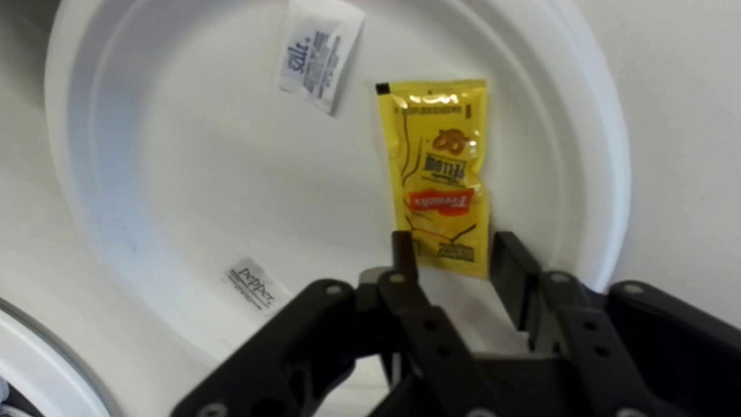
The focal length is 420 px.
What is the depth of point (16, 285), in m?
0.278
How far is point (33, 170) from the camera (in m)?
0.223
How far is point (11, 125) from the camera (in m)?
0.212
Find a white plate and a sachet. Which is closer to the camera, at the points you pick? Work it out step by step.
White plate: pixel (608, 150), depth ≈ 12.7 cm
Sachet: pixel (443, 156), depth ≈ 15.2 cm
Depths: 12.7 < 15.2
Closer to the camera: white plate
